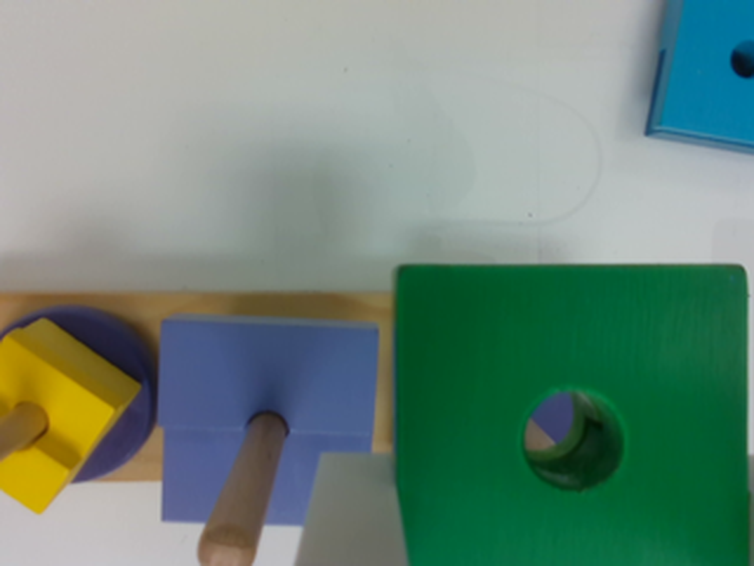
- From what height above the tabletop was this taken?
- 34.2 cm
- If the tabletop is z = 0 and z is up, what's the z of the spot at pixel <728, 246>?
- 0.0 cm
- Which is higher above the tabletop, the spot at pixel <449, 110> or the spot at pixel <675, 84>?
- The spot at pixel <675, 84>
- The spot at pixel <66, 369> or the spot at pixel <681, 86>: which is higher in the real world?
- The spot at pixel <66, 369>
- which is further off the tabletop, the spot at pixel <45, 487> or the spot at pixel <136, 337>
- The spot at pixel <45, 487>
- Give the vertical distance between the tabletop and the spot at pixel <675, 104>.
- 2.4 cm
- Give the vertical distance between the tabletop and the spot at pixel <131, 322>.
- 1.9 cm
